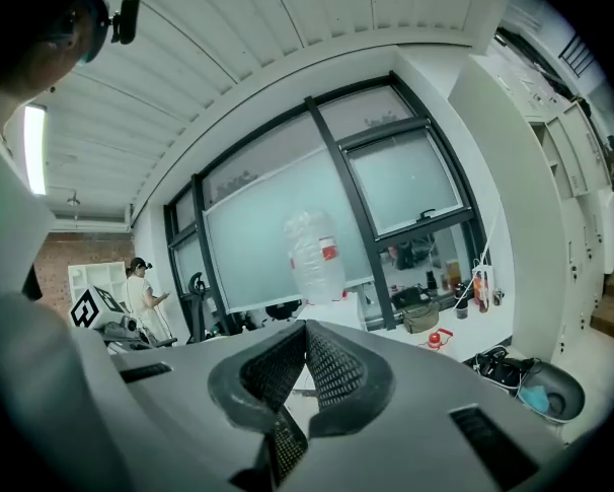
The picture puts the point at (x=282, y=147) at a depth of 1361 mm.
The vector from the point at (x=406, y=289) to the point at (x=314, y=289) has a length of 1029 mm.
The z-distance from the camera to the point at (x=406, y=289) is 1211 mm.
The distance separating the point at (x=285, y=295) and the point at (x=374, y=312) is roughly 805 mm.
Comparing how far the point at (x=319, y=225) and the point at (x=374, y=312) are from the camera, the nearer is the point at (x=319, y=225).
In the real scene, the point at (x=282, y=147) and the point at (x=319, y=225) are separated by 1169 mm, point to point.
The depth of the point at (x=399, y=156) exceeds that of the point at (x=314, y=289) by 343 mm.
By my estimate, the point at (x=285, y=295) is 1382 mm from the camera.
